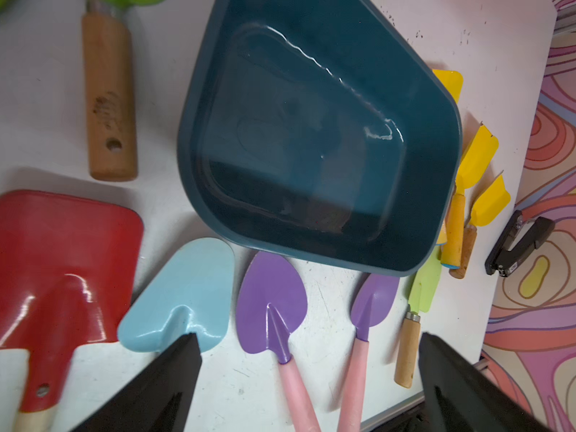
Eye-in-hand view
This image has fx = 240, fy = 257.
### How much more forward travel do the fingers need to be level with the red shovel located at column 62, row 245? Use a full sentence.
The red shovel located at column 62, row 245 lies ahead of the gripper tips, along the gripper axis, by 0.052 m.

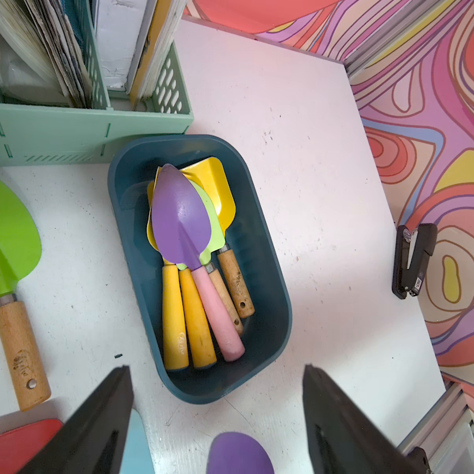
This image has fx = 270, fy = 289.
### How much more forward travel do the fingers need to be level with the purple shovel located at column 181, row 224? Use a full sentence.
The purple shovel located at column 181, row 224 lies ahead of the gripper tips, along the gripper axis, by 0.195 m.

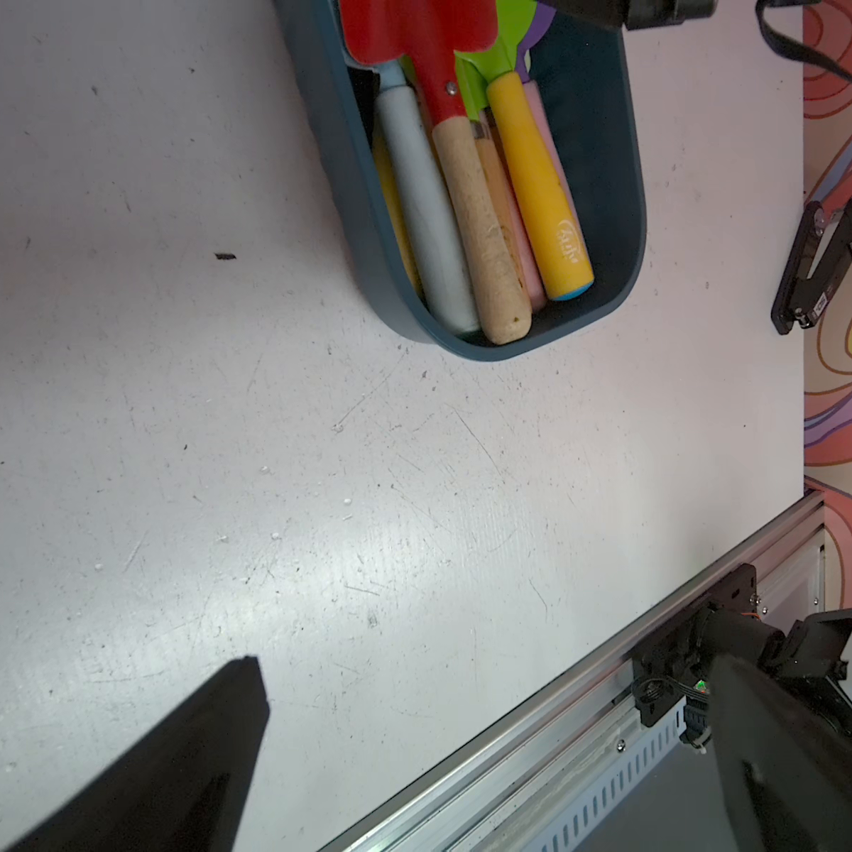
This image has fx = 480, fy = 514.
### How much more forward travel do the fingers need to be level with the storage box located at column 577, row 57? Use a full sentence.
The storage box located at column 577, row 57 lies ahead of the gripper tips, along the gripper axis, by 0.260 m.

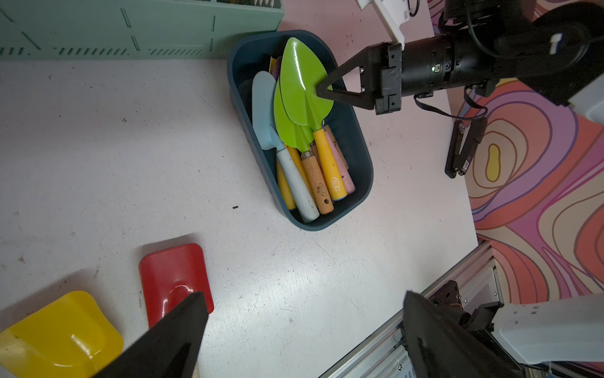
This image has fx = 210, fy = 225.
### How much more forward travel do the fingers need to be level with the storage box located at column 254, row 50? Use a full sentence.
The storage box located at column 254, row 50 lies ahead of the gripper tips, along the gripper axis, by 0.258 m.

